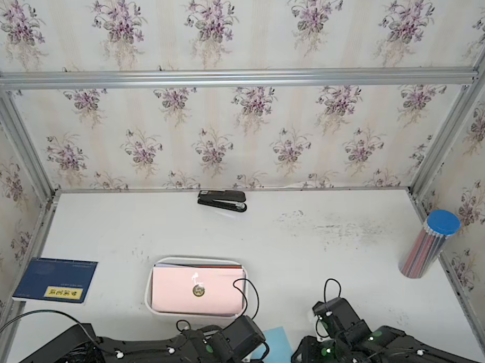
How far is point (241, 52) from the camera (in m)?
0.949
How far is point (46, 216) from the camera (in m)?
1.215
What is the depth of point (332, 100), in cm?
106.0
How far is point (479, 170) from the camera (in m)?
0.999
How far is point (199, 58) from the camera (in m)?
0.963
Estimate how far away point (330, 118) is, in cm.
109.8
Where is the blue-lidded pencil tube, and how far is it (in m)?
(440, 224), 0.892 m
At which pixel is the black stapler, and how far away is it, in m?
(234, 200), 1.186 m
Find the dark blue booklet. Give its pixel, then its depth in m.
(45, 279), 1.031 m
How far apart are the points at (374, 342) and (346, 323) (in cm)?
6.5
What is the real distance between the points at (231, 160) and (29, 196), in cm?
62.4
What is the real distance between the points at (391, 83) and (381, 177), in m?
0.329
